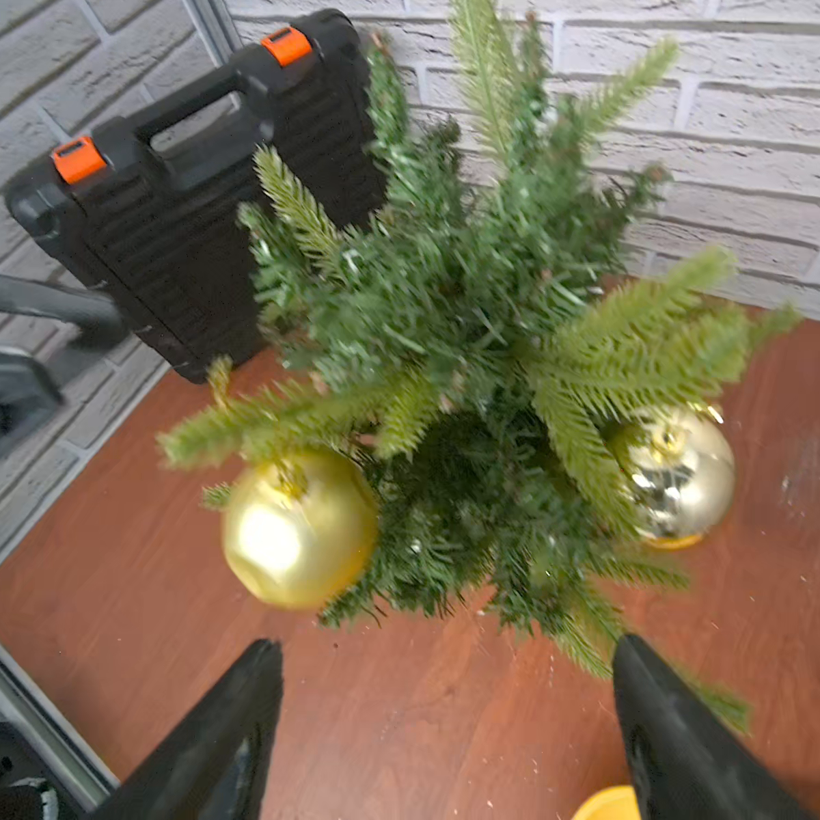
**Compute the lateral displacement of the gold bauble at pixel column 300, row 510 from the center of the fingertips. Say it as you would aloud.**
Five centimetres to the left.

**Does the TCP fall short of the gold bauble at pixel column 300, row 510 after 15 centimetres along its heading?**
No.

